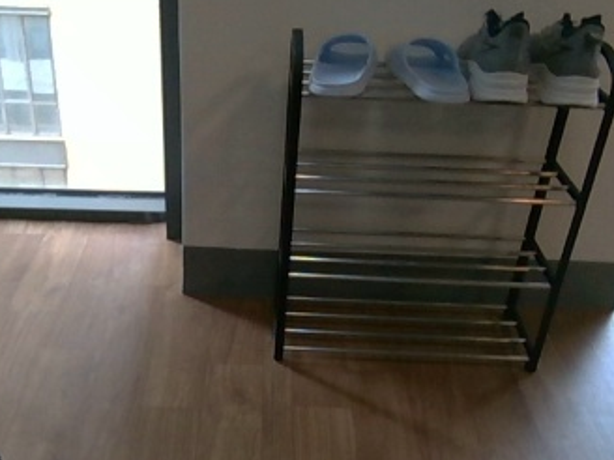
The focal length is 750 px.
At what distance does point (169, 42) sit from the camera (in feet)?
4.767

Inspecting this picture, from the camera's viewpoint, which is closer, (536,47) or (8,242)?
(536,47)

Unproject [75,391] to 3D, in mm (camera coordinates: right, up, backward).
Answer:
(-373, -260, -1160)

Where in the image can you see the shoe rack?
(438, 201)

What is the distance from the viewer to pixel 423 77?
3.953 feet

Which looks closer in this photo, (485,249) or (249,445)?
(249,445)

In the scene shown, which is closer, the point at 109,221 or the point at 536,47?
the point at 536,47

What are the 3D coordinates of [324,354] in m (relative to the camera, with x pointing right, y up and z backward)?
(0.030, -0.216, -1.284)

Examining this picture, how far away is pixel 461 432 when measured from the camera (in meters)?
1.118

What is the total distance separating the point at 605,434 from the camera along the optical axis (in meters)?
1.131

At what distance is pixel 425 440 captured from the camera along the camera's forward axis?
1.097 meters

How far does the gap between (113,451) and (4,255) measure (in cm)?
69.0

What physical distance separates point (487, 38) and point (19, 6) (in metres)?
1.071

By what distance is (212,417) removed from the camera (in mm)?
1119

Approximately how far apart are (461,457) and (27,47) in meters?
1.332

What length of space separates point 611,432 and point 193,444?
628 millimetres

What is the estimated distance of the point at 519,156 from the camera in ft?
4.494

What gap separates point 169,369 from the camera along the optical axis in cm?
122.3
